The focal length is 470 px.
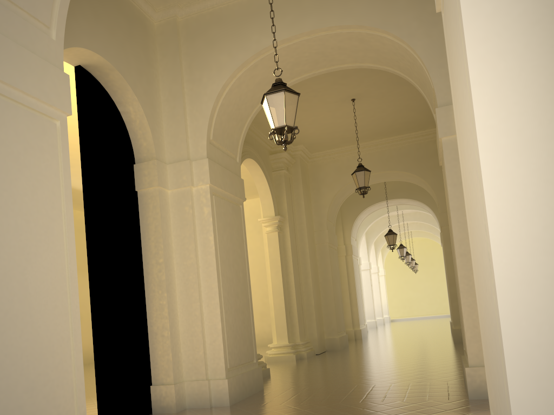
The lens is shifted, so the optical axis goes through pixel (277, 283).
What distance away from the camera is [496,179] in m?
2.17

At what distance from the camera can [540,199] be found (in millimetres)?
2111

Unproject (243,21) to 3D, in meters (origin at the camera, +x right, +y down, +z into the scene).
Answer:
(-0.54, -4.21, 7.61)

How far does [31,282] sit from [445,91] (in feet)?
18.8

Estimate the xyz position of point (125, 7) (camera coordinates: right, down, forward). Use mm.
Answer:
(-2317, -4221, 7259)

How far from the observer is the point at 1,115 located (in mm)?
4050

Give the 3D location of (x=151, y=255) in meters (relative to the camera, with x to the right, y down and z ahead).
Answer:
(-2.01, -0.43, 7.57)

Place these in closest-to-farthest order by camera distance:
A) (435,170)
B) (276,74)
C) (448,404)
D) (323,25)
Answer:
(448,404), (323,25), (276,74), (435,170)

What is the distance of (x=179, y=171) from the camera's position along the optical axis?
25.4 feet

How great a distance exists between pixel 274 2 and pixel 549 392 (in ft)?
24.2

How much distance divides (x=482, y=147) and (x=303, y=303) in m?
12.7

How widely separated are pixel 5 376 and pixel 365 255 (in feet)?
85.9

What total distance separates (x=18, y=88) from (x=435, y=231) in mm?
29878

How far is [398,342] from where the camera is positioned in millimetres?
16513

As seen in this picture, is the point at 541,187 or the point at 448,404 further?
the point at 448,404

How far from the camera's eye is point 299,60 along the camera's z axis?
8054 millimetres

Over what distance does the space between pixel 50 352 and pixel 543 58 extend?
4207 mm

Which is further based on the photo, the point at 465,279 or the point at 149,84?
the point at 149,84

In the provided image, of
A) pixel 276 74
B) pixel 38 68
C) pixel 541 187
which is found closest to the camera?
pixel 541 187

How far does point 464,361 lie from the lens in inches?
272

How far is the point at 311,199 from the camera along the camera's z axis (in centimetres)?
1598

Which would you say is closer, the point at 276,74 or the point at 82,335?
the point at 276,74

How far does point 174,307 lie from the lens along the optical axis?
7.63 metres
